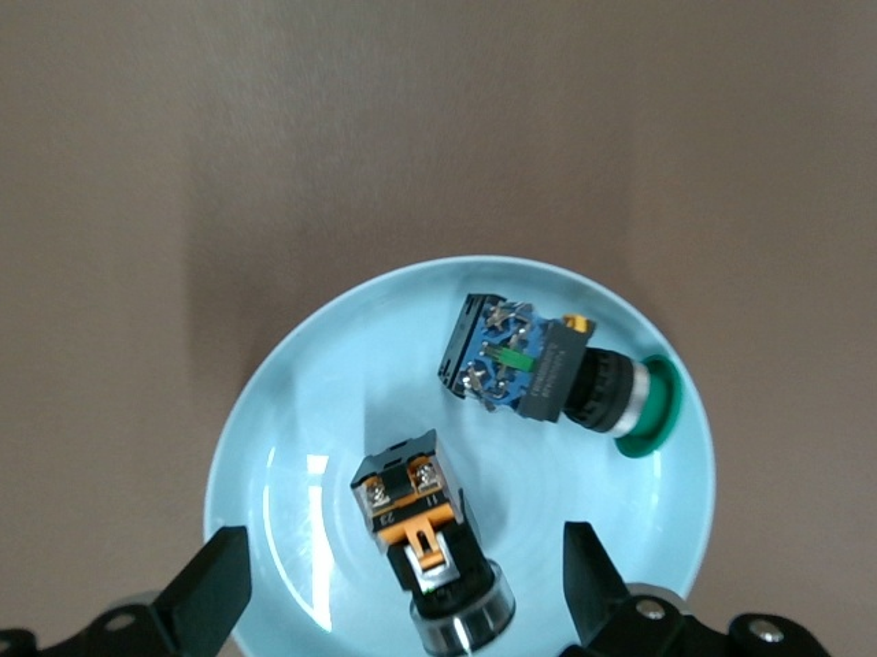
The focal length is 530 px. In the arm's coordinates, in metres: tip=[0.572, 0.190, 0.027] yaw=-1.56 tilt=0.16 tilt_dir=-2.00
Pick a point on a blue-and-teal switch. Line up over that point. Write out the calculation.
Blue-and-teal switch: at (548, 371)
Where the gripper would land: (409, 535)
Gap right in the picture ≈ 0.047 m
Gap up in the picture ≈ 0.049 m
Picture right, in the arm's axes = (cos(yaw), sin(yaw)) = (cos(-1.56), sin(-1.56)) = (0.011, -1.000)
Picture up, in the arm's axes = (-sin(yaw), cos(yaw)) = (1.000, 0.011)
Move = gap right × picture right + gap up × picture up = 0.047 × (0.011, -1.000) + 0.049 × (1.000, 0.011) = (0.050, -0.046) m
New position = tip + move = (0.572, 0.190) + (0.050, -0.046) = (0.622, 0.144) m
Distance to move = √(0.050² + (-0.046)²) = 0.068 m
Lined up before moving (within 0.02 m)? 0.068 ≥ 0.02, so no
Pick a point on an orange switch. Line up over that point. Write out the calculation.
Orange switch: at (426, 541)
Where the gripper would land: (409, 535)
Gap right in the picture ≈ 0.006 m
Gap up in the picture ≈ -0.001 m
Picture right, in the arm's axes = (cos(yaw), sin(yaw)) = (cos(-1.56), sin(-1.56)) = (0.011, -1.000)
Picture up, in the arm's axes = (-sin(yaw), cos(yaw)) = (1.000, 0.011)
Move = gap right × picture right + gap up × picture up = 0.006 × (0.011, -1.000) + (-0.001) × (1.000, 0.011) = (-0.001, -0.006) m
New position = tip + move = (0.572, 0.190) + (-0.001, -0.006) = (0.571, 0.184) m
Distance to move = √((-0.001)² + (-0.006)²) = 0.006 m
Lined up before moving (within 0.02 m)? 0.006 < 0.02, so yes
